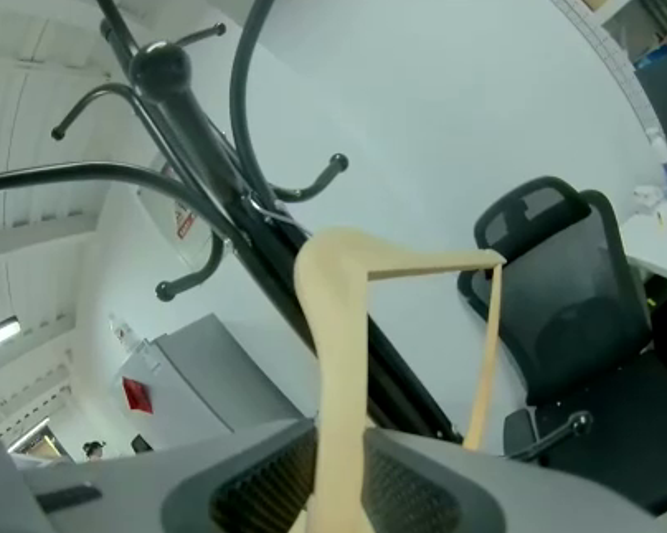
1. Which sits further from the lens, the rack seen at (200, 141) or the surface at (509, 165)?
The surface at (509, 165)
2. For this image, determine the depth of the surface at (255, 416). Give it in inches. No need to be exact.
Roughly 36 inches
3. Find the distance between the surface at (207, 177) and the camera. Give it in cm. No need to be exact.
Roughly 17 centimetres
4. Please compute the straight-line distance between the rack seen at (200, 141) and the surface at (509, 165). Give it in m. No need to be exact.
Roughly 0.94 metres
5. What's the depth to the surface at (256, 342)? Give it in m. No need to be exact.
Roughly 1.03 metres
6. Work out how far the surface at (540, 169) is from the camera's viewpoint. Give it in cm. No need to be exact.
Roughly 71 centimetres
